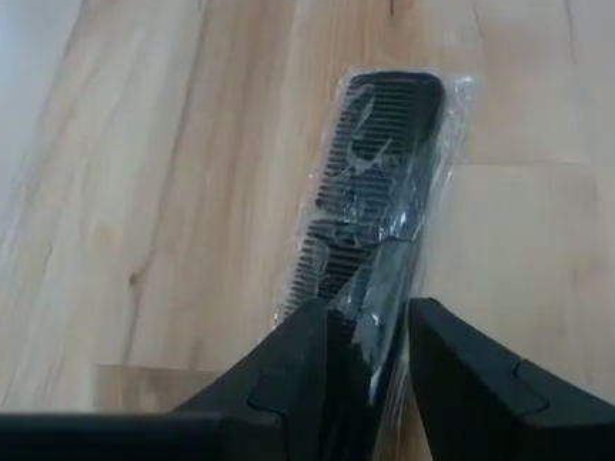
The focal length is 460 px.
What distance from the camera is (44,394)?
0.406ft

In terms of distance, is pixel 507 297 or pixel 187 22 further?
pixel 187 22

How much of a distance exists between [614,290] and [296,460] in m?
0.087

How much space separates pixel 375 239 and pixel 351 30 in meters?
0.077

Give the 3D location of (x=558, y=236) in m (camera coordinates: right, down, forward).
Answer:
(0.063, 0.001, 0.112)

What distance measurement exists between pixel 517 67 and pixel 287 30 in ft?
0.250

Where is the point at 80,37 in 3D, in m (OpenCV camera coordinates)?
(-0.085, -0.073, 0.178)

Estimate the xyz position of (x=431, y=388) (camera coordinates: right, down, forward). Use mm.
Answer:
(24, 30, 86)

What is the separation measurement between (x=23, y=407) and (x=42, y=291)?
0.032 m

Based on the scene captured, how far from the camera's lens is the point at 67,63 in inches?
6.84

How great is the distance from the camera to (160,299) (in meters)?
0.128

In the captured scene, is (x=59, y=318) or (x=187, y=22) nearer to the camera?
(x=59, y=318)

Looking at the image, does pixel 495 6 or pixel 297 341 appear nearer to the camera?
pixel 297 341

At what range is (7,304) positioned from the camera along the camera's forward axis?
13.7 centimetres

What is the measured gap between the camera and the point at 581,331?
4.04 inches

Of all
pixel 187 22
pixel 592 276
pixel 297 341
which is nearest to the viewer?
pixel 297 341

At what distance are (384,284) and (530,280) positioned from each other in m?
0.035

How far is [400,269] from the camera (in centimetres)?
11.4

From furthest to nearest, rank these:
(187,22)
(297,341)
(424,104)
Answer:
(187,22) → (424,104) → (297,341)

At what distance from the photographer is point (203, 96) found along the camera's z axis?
0.507ft

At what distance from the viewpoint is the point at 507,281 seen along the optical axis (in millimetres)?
111

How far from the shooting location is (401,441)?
102mm

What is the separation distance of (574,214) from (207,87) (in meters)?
0.117
